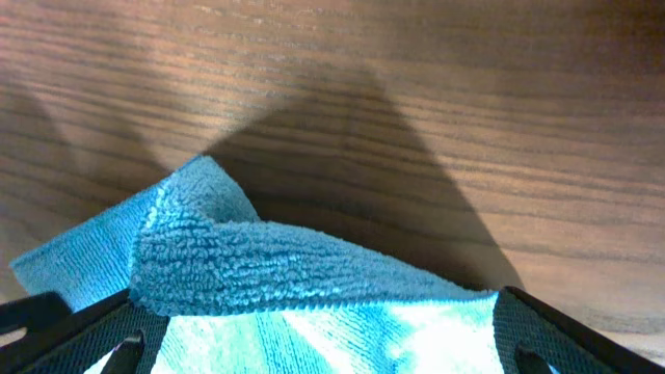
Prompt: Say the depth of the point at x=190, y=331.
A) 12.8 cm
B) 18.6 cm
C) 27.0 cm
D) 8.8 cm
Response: B

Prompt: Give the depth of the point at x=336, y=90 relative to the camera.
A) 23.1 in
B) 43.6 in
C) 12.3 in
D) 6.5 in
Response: D

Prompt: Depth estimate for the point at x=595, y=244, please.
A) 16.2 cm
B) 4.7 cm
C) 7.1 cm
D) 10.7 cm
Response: A

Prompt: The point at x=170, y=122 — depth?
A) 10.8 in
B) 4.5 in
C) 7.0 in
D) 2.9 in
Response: C

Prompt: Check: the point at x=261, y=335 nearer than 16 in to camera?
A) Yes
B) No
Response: A

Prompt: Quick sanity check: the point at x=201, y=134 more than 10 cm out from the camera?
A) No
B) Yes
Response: B

